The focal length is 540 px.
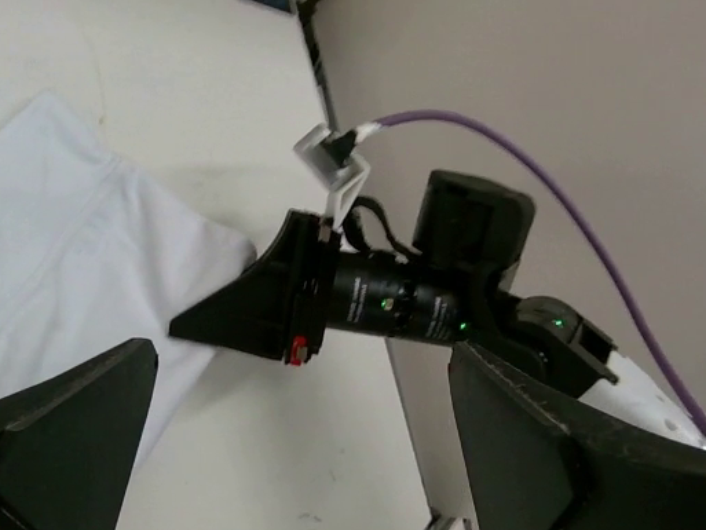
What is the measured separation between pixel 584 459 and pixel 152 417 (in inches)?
13.31

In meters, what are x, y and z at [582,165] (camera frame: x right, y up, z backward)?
(0.253, 0.109, -0.618)

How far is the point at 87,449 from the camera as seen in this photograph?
10.3 cm

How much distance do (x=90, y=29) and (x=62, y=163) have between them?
0.119 metres

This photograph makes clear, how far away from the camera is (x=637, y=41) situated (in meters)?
0.573

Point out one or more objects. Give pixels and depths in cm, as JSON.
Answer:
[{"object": "clothing", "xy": [28, 273], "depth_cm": 33.0}]

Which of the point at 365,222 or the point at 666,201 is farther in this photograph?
the point at 365,222

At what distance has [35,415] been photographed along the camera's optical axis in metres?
0.086

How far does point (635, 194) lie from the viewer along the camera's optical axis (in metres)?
0.597

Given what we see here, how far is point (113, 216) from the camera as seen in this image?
386mm

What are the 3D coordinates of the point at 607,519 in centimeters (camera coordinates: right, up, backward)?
(3.2, -3.2, -6.7)

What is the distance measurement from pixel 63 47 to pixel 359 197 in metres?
0.242

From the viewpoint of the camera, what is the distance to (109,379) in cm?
11.4

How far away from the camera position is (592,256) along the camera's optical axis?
2.024 feet

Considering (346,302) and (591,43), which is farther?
(591,43)

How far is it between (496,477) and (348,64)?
2.309 feet

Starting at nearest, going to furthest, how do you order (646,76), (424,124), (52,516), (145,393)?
(52,516) → (145,393) → (646,76) → (424,124)

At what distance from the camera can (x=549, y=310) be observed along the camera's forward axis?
14.20 inches
